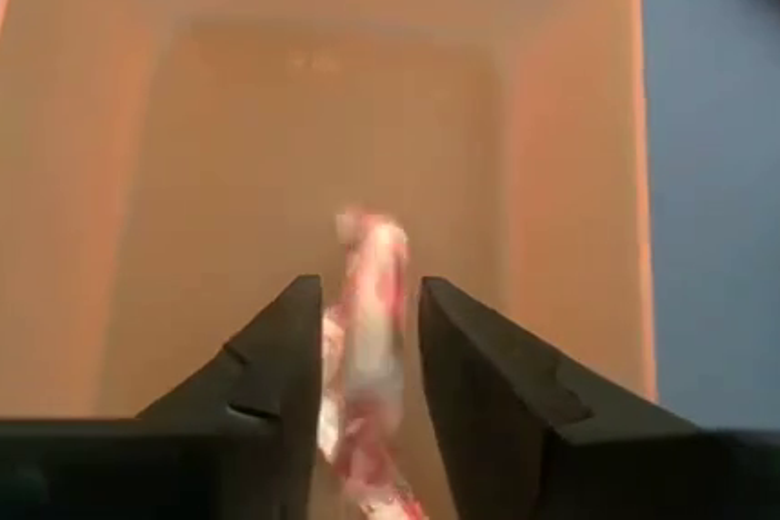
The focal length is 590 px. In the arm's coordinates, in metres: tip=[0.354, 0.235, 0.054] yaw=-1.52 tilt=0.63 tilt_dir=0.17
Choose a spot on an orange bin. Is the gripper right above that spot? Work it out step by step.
Orange bin: pixel (302, 39)
Spot straight below the gripper: (379, 307)
Error right in the image ≈ -0.022 m
Error up in the image ≈ 0.084 m
Image right, in the arm's axes = (cos(yaw), sin(yaw)) = (cos(-1.52), sin(-1.52)) = (0.051, -0.999)
Image up, in the arm's axes = (-sin(yaw), cos(yaw)) = (0.999, 0.051)
Move = error right * image right + error up * image up = -0.022 * (0.051, -0.999) + 0.084 * (0.999, 0.051) = (0.083, 0.026) m
Target = tip + move = (0.354, 0.235) + (0.083, 0.026) = (0.437, 0.261) m
Distance to move = sqrt(0.083^2 + 0.026^2) = 0.087 m
Lined up (within 0.02 m)? 0.087 >= 0.02, so no
